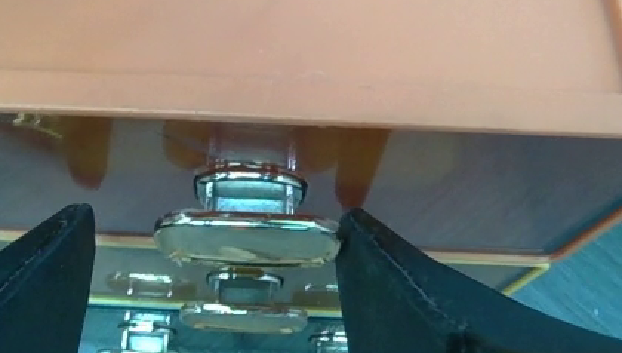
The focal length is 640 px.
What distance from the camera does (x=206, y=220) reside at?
0.405ft

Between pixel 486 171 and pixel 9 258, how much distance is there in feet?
0.29

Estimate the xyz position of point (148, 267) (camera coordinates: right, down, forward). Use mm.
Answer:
(-49, 27, 190)

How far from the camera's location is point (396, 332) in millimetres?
103

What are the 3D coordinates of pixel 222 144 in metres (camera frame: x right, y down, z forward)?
(-0.016, -0.006, 0.115)

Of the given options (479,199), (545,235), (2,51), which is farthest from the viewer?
(545,235)

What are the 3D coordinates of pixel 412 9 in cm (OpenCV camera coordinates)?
(1.9, -3.1, 12.2)

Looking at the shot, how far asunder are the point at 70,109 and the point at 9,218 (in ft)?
0.21

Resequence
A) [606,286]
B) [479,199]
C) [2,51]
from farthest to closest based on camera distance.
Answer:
[606,286]
[479,199]
[2,51]

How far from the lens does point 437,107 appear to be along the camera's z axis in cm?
11.1

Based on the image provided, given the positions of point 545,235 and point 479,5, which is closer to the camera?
point 479,5

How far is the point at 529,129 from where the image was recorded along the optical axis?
0.367 feet

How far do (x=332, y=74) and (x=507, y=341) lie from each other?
0.184 feet

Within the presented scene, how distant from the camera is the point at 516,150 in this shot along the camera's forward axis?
11.9cm

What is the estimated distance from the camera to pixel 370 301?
118 millimetres

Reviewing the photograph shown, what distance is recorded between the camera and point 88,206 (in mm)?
141

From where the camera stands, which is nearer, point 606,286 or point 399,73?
point 399,73

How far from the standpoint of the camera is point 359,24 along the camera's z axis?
0.391ft

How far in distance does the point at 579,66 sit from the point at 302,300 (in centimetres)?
11.0

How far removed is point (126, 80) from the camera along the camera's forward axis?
0.10 metres

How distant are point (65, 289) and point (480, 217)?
9.1cm

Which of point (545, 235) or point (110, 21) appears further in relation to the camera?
point (545, 235)

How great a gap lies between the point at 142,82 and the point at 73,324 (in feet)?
0.18
